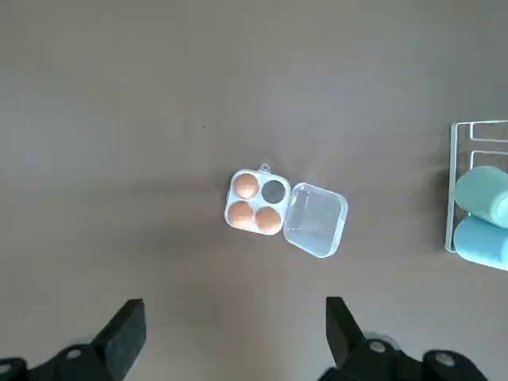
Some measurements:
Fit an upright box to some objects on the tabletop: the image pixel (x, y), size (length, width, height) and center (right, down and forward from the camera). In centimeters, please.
- clear plastic egg carton: [274, 190]; [11.0, 10.1, 4.9]; [0.7, 1.2, 52.8] cm

